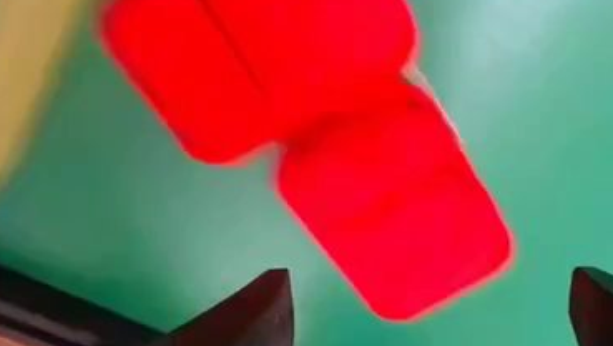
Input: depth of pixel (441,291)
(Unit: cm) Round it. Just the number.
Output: 15
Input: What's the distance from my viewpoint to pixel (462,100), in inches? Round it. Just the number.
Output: 9
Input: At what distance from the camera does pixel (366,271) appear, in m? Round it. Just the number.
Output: 0.15
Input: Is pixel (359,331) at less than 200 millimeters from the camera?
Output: no
